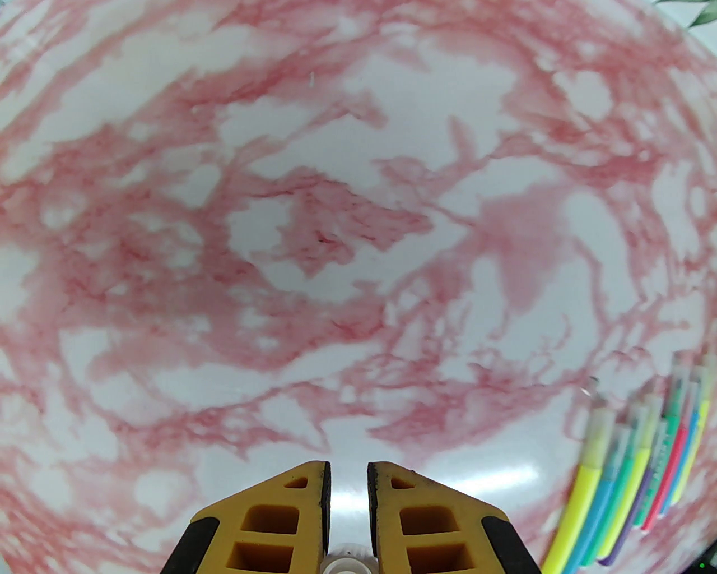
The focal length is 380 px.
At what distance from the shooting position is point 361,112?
6.49 inches

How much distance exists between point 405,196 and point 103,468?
0.214 meters

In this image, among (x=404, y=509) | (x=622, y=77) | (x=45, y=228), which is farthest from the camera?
(x=622, y=77)

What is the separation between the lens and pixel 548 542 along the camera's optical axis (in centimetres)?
17.7

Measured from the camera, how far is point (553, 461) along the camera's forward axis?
0.574ft

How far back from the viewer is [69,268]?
0.155m

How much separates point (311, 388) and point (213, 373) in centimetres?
4.5

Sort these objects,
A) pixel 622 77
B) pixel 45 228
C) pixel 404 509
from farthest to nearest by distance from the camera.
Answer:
pixel 622 77 > pixel 45 228 > pixel 404 509

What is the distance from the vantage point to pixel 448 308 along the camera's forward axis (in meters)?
0.169

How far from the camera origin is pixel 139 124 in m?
0.157

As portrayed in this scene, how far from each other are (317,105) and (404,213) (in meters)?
0.066

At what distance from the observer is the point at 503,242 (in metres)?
0.170

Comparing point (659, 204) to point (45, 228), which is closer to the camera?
point (45, 228)

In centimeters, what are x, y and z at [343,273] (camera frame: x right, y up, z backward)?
(-0.2, 0.7, -16.5)

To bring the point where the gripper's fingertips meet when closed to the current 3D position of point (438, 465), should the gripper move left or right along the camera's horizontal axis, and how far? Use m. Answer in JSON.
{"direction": "right", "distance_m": 0.050}

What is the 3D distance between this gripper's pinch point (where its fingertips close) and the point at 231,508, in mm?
33

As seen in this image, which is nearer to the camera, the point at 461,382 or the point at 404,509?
the point at 404,509

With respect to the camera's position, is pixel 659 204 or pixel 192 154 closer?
pixel 192 154

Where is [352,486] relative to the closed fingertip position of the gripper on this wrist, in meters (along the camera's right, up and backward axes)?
(0.008, -0.050, -0.075)

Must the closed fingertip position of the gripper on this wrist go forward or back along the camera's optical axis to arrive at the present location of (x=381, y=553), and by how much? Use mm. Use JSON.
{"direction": "back", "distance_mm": 38}

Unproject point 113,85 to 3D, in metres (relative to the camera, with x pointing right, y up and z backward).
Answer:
(-0.130, 0.113, -0.155)

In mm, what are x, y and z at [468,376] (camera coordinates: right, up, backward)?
(57, -41, -170)

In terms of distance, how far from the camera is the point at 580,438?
0.176 metres

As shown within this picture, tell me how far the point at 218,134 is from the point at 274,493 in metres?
0.153

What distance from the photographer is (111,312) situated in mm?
157

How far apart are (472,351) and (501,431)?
0.047m

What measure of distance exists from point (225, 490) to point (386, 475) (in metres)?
0.121
